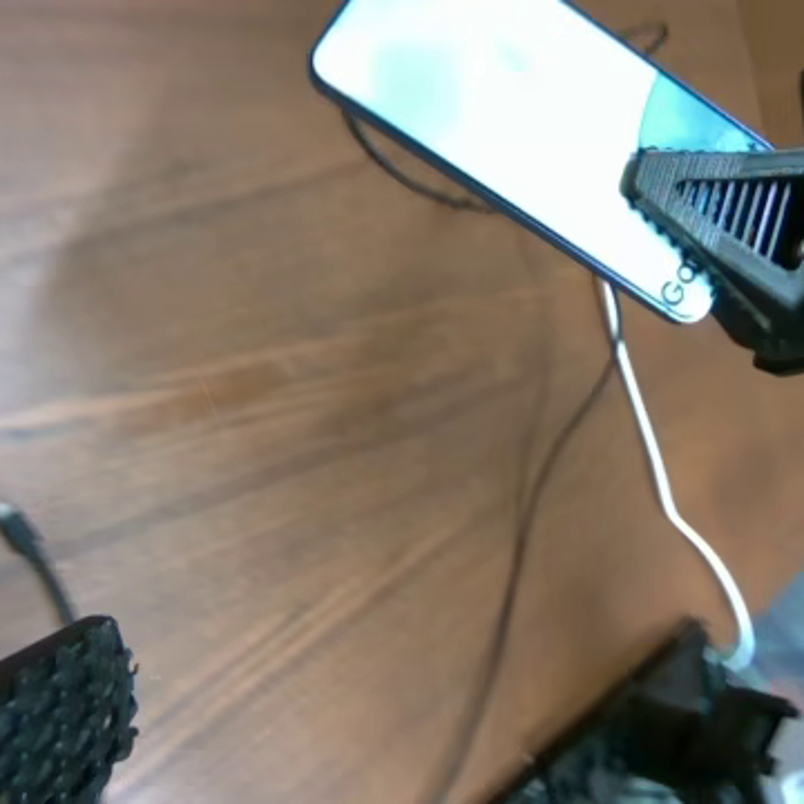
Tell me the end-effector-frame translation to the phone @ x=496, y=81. right 0.1 in, up 2.4 in and forward 7.7 in
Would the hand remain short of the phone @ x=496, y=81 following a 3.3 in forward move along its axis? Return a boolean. true
